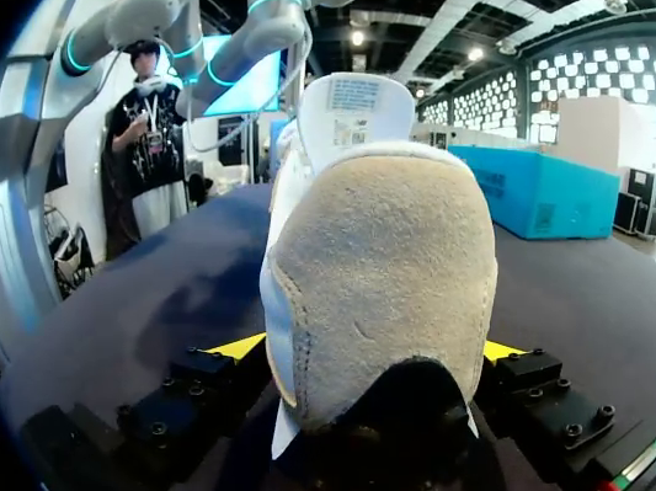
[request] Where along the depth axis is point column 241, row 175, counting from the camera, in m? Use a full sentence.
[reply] Measured from the camera, point column 241, row 175 is 4.294 metres away.
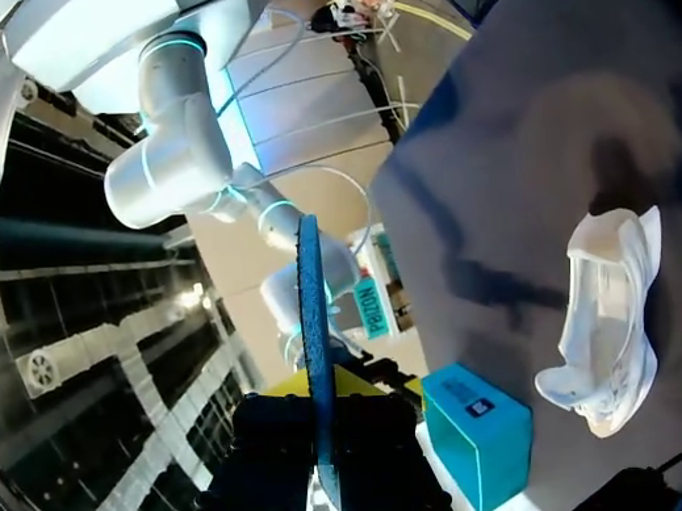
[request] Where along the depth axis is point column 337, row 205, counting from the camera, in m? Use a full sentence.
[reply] Measured from the camera, point column 337, row 205 is 2.203 metres away.
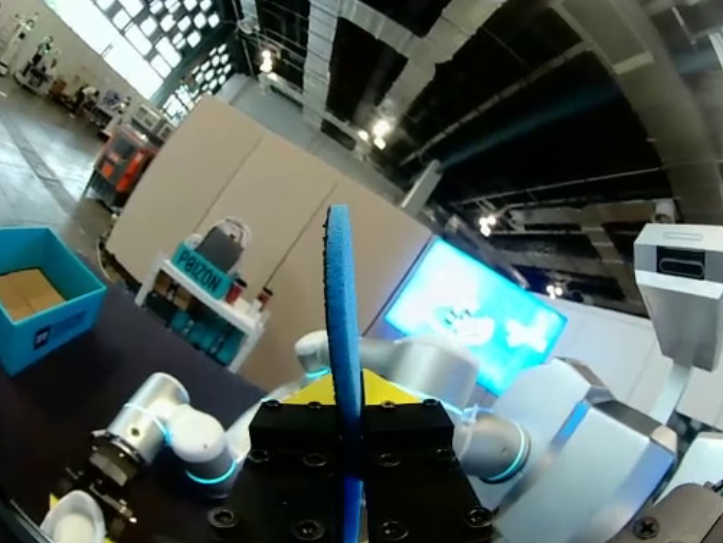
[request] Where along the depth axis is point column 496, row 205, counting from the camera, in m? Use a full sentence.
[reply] Measured from the camera, point column 496, row 205 is 5.873 metres away.
